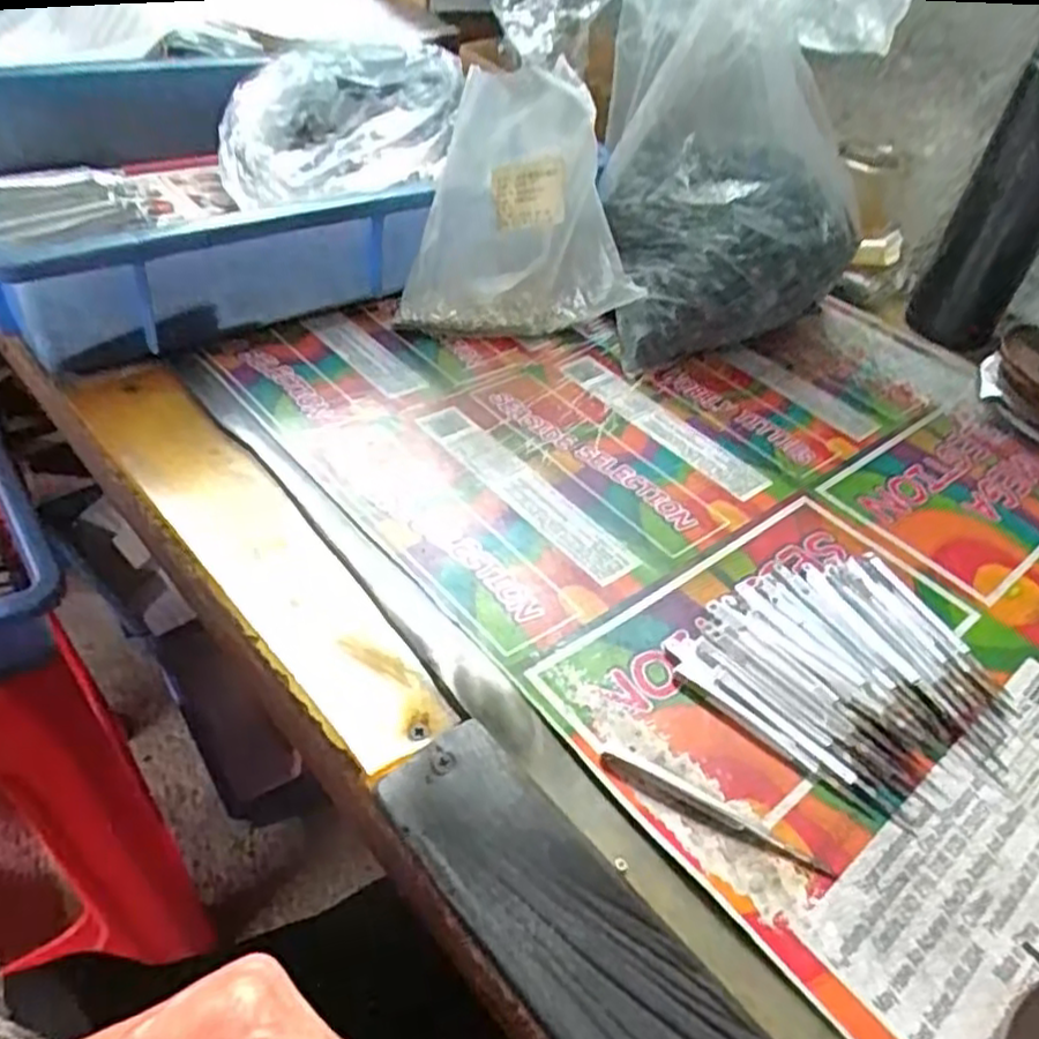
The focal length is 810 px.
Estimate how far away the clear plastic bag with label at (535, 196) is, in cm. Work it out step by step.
Edges: (520, 67), (519, 336)
Physical size ≈ 16.8 cm
Size in the image = √((520 - 519)² + (336 - 67)²) = 269 px
Distance = focal length · physical size / size in the image = 810 · 16.8 / 269 = 50.6 cm
